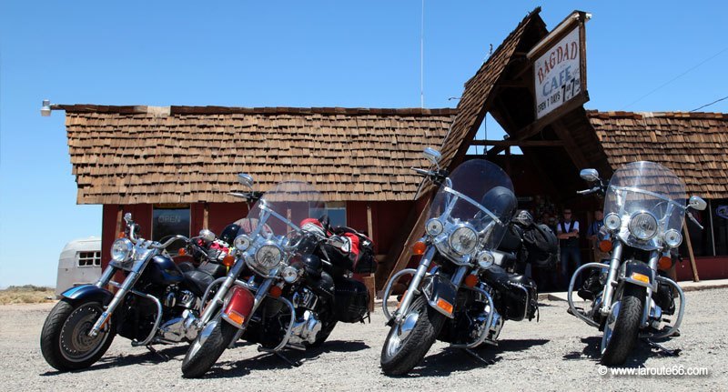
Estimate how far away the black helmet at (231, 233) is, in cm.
685.9
